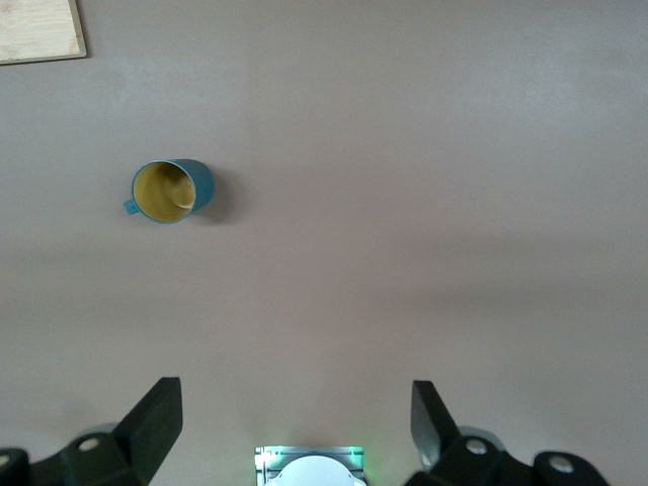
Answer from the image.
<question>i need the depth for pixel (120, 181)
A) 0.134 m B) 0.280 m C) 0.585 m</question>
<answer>C) 0.585 m</answer>
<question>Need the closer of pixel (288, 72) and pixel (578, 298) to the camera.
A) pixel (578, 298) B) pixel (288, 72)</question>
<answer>B) pixel (288, 72)</answer>
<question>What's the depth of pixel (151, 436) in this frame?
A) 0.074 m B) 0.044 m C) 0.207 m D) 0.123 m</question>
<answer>D) 0.123 m</answer>
